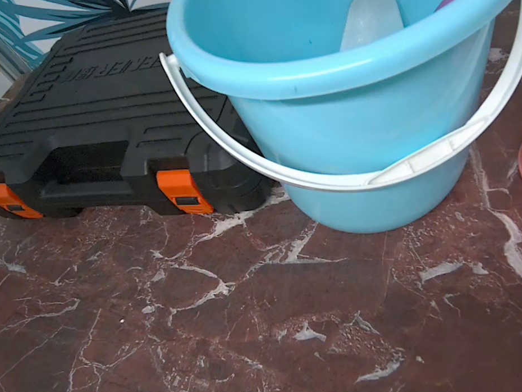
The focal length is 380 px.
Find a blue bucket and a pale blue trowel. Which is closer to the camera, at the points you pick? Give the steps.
Blue bucket: at (366, 168), depth ≈ 23.8 cm
Pale blue trowel: at (371, 19), depth ≈ 32.4 cm
Comparison: 23.8 < 32.4
Closer: blue bucket
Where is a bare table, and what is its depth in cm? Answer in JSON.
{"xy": [306, 324], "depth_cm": 30.3}
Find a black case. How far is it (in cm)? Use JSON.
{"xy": [97, 121], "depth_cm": 39.8}
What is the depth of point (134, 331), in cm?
34.2
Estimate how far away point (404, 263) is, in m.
0.308
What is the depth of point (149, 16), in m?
0.504
